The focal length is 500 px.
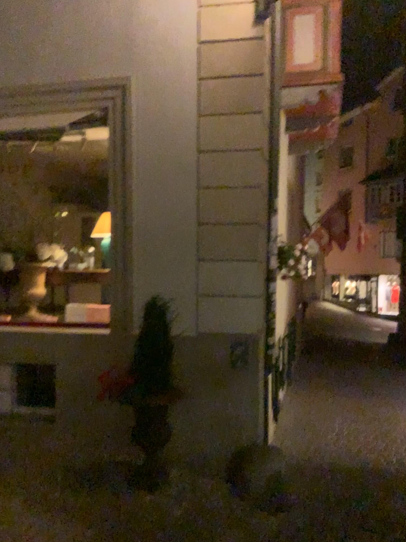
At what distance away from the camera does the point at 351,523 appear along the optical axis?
3.80 m

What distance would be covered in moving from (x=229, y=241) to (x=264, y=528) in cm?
226

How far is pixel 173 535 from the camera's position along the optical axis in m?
3.40

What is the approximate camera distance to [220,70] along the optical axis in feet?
14.4

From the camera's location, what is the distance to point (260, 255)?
4455mm

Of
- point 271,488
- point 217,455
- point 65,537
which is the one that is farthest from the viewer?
point 217,455

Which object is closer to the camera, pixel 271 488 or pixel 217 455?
pixel 271 488

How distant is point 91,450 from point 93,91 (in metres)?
3.23

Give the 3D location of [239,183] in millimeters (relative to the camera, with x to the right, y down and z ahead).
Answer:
(312, -762, 4377)

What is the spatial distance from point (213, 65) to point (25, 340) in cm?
303

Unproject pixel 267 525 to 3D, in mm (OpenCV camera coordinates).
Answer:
(472, 1873, 3693)

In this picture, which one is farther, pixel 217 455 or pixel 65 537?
pixel 217 455

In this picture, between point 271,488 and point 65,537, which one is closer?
point 65,537

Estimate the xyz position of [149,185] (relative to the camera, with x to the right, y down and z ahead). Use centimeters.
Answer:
(-48, -77, 451)

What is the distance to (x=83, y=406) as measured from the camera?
4625 mm

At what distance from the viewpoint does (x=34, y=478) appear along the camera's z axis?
3.85m

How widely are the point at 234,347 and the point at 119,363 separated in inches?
42.7

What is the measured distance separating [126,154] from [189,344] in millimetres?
1798

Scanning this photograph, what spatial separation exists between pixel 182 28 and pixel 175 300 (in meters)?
2.40

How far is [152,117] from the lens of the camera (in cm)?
450

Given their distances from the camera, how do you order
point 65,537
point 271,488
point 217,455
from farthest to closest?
point 217,455 > point 271,488 > point 65,537

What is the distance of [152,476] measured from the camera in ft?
13.3

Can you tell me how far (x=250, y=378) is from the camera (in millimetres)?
4321
